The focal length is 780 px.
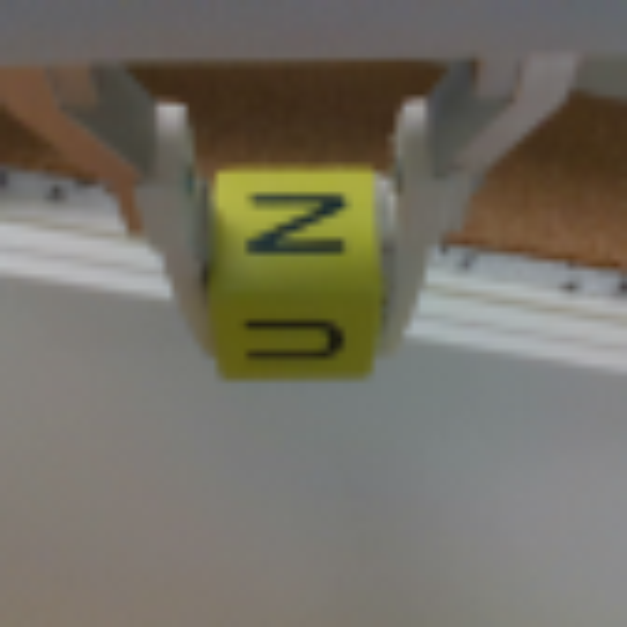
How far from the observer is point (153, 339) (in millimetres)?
226

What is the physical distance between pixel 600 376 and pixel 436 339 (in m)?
0.052

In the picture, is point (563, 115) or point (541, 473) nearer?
point (541, 473)

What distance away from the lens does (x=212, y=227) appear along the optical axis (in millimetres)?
175

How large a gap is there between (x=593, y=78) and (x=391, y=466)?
0.388 metres

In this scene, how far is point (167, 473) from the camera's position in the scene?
9.41 inches

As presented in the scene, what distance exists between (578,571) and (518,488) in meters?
0.037

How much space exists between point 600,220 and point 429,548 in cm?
14.6

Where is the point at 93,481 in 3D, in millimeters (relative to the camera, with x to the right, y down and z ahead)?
(-69, 51, 239)

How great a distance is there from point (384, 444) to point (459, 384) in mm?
29

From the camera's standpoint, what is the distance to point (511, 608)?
0.260m

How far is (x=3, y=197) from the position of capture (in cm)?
25.2

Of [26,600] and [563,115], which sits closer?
[26,600]

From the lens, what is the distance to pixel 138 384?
0.230 meters

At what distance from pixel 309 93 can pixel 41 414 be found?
226mm

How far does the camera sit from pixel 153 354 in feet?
0.745

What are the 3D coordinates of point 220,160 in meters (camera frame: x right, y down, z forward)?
(-0.037, -0.056, 0.287)

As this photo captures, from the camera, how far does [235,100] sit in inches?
14.04

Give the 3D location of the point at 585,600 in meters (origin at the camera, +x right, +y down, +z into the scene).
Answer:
(0.087, 0.094, 0.262)

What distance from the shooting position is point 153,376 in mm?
229
